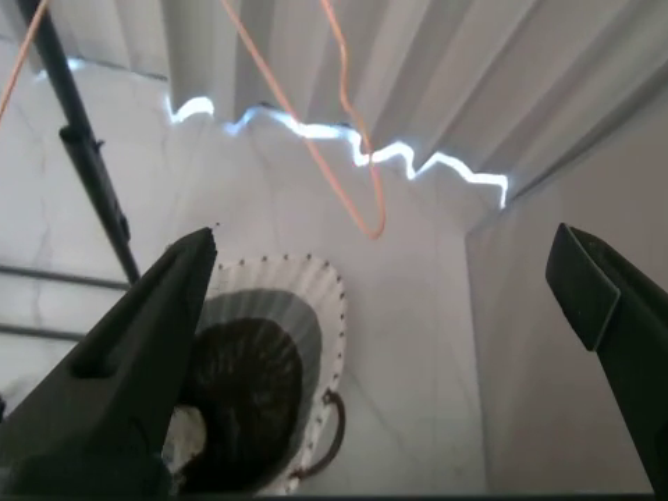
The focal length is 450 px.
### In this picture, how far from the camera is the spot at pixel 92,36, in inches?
Approximately 51.6 inches.

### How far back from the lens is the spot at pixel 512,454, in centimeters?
Approximately 111.4 centimeters.

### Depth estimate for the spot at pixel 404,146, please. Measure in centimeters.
Approximately 151.7 centimeters.

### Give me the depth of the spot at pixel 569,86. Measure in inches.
Approximately 45.7 inches.

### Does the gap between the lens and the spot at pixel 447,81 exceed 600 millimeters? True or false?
True.

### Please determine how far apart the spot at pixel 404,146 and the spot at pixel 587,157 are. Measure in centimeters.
Approximately 58.9 centimeters.

